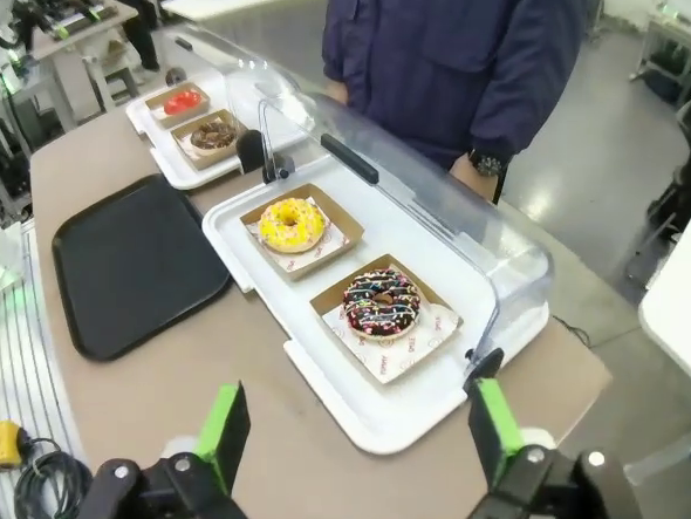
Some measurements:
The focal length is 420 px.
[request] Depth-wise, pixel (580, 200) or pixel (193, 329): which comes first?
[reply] Looks like pixel (193, 329).
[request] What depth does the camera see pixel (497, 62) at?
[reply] About 58 cm.
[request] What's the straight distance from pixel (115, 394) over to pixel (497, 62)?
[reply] Estimated: 72 cm.
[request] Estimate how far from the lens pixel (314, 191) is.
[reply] Around 66 cm.
